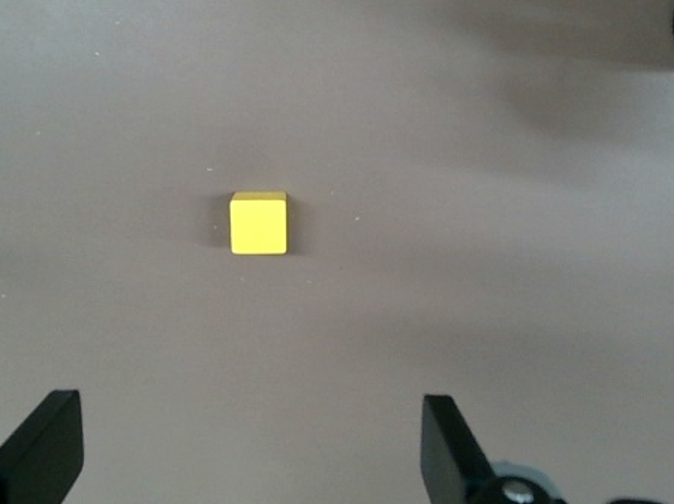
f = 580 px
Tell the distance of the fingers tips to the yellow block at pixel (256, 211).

Right now, the yellow block at pixel (256, 211) is 354 millimeters from the gripper tips.

